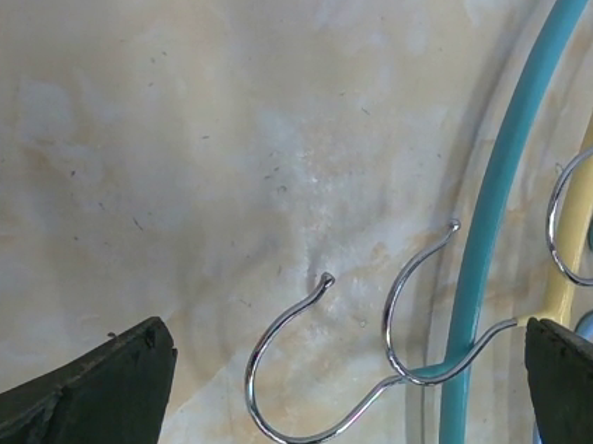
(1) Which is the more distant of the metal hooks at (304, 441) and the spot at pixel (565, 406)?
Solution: The metal hooks at (304, 441)
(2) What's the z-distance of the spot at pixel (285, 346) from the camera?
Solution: 202mm
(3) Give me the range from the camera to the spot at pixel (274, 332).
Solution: 200mm
